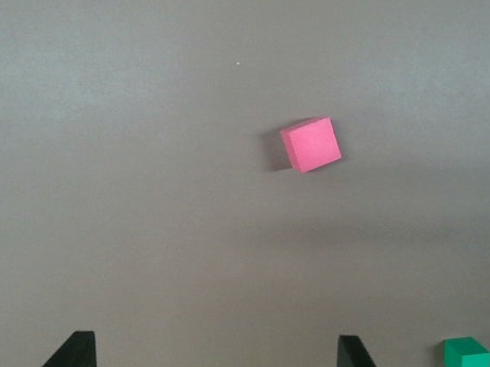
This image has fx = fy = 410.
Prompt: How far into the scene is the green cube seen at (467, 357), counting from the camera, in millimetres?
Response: 663

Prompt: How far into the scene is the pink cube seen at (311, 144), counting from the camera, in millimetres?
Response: 557

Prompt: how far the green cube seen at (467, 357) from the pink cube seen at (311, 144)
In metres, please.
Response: 0.441

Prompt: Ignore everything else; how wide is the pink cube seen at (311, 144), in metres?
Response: 0.066

